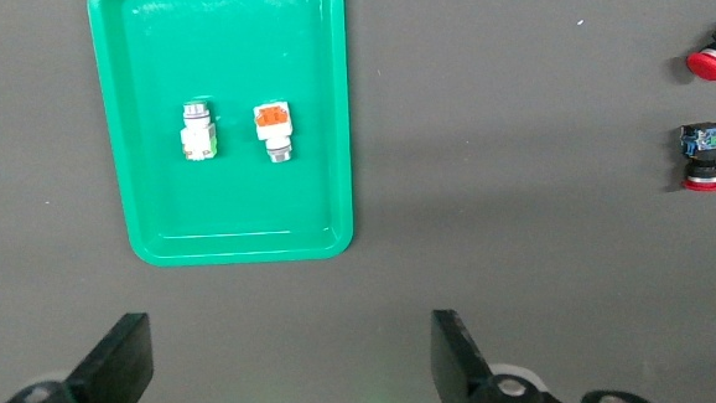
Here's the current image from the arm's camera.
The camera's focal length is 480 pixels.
Which way, and how far, should the hand shift sideways to be centered on the green tray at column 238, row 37 (centimeters)? Roughly is fine.
8 cm left.
find the forward offset of the green tray from the fingertips along the gripper's axis
Use centimeters. Roughly is fine.
38 cm.
